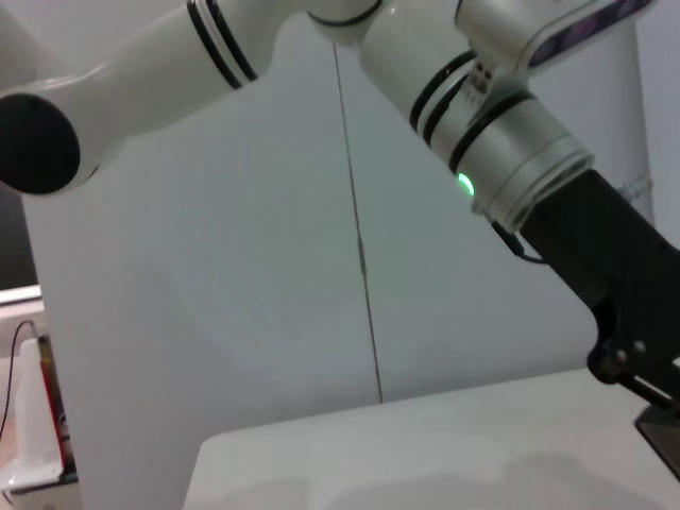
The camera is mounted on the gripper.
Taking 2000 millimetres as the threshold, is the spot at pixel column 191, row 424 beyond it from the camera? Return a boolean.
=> False
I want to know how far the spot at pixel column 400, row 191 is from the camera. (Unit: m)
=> Looks like 0.739 metres.
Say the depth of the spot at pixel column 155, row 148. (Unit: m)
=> Roughly 0.720 metres from the viewpoint.
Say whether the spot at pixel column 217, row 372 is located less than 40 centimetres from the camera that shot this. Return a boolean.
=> False
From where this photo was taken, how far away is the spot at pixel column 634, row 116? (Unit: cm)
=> That's 75.3 centimetres.
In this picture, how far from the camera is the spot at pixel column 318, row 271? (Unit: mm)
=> Looks like 742 millimetres.
